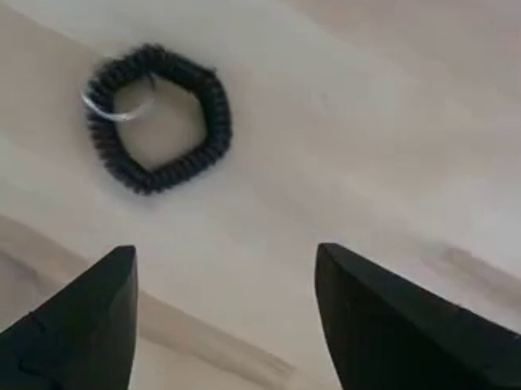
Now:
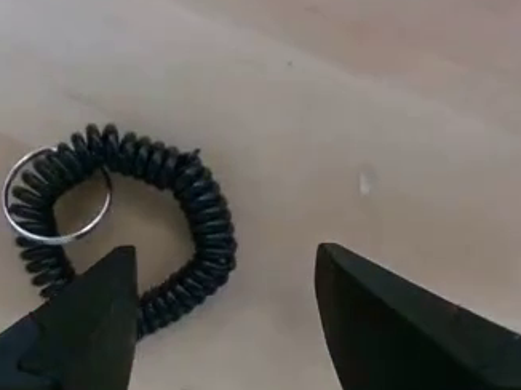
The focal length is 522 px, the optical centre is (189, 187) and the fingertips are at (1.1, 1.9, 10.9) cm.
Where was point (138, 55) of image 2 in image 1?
out of view
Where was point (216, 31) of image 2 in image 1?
out of view
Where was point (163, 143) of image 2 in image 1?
[193, 61]
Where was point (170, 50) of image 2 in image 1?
out of view
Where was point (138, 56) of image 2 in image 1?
out of view
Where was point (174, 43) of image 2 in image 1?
out of view
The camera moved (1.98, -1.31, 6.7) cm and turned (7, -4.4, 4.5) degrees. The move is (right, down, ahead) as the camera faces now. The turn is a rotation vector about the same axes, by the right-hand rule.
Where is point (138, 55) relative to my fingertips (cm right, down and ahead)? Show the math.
Match in image 1: out of view, so can't triangulate
Depth by eye ≈ 12.6 cm
Right of the camera = (x - centre x) * depth / focal length = (138 - 189) * 12.6 / 522 = -1.2 cm
Down from the camera = (y - centre y) * depth / focal length = (55 - 187) * 12.6 / 522 = -3.2 cm
Offset = (right, down, depth) - fingertips = (-1.2, -3.2, 12.6) - (1.1, 1.9, 10.9) = (-2.3, -5.1, 1.7) cm
Between the fingers? no
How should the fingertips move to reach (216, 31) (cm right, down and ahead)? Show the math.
Match in image 1: out of view, so can't triangulate
Depth by eye ≈ 12.3 cm
Right of the camera = (x - centre x) * depth / focal length = (216 - 189) * 12.3 / 522 = 0.6 cm
Down from the camera = (y - centre y) * depth / focal length = (31 - 187) * 12.3 / 522 = -3.7 cm
Offset = (right, down, depth) - fingertips = (0.6, -3.7, 12.3) - (1.1, 1.9, 10.9) = (-0.5, -5.6, 1.4) cm
Between the fingers? no
